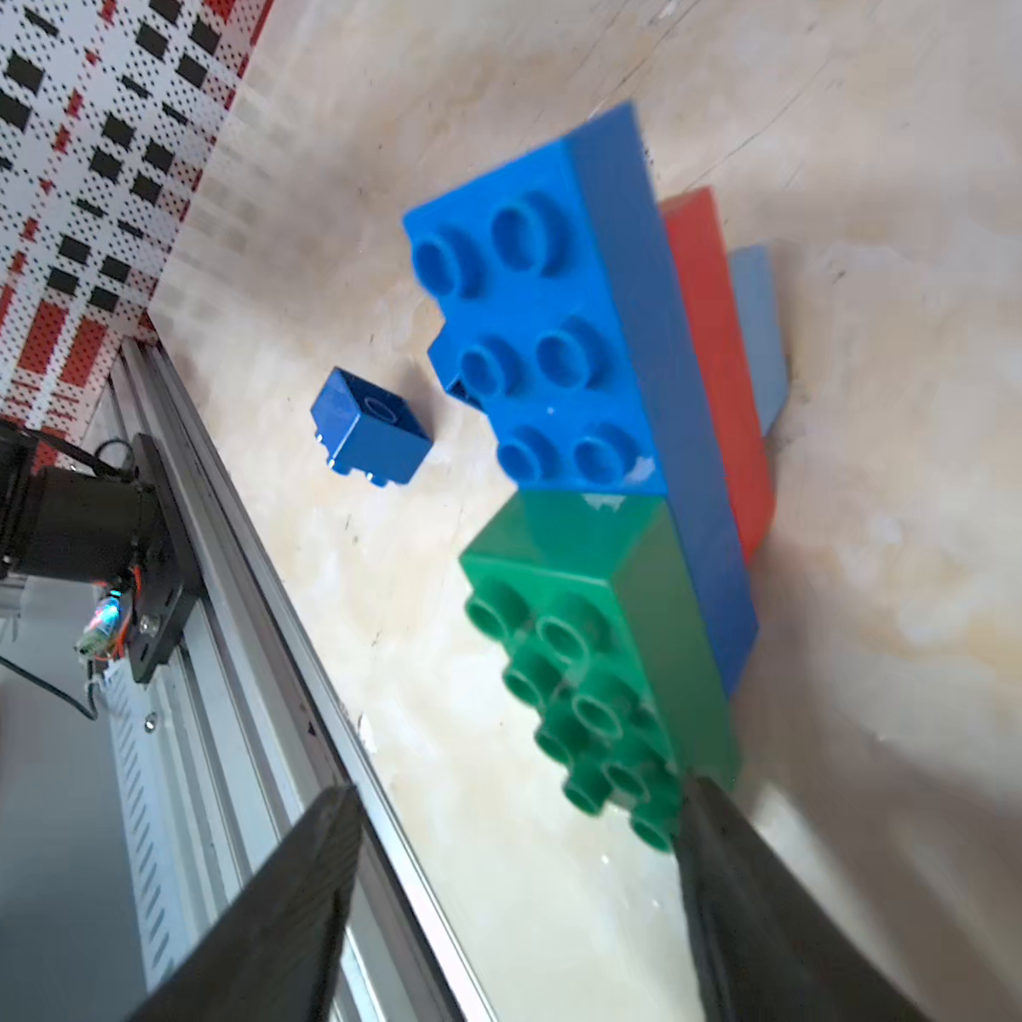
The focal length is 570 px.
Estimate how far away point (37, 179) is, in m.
0.504
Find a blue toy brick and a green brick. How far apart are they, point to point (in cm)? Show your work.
Blue toy brick: pixel (371, 434), depth ~ 19.7 cm
Green brick: pixel (576, 569), depth ~ 8.3 cm
Offset across the image ~ 6.5 cm
Depth offset = 19.7 - 8.3 = 11.4 cm
Straight-line distance = sqrt(offset across the image**2 + depth offset**2) = sqrt(6.5**2 + 11.4**2) = 13.1 cm
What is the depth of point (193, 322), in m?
0.444
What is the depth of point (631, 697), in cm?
9.1
